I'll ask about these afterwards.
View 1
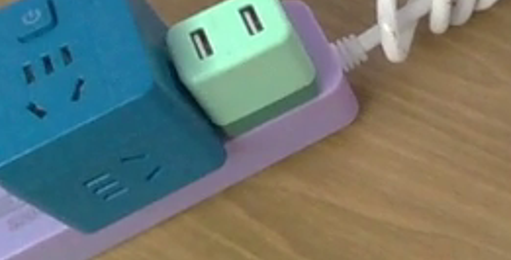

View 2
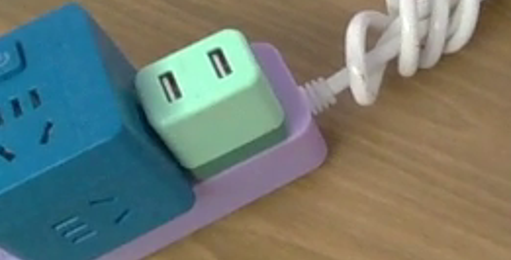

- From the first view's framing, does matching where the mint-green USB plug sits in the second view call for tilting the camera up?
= yes
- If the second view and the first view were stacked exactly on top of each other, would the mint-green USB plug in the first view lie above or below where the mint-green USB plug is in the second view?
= above
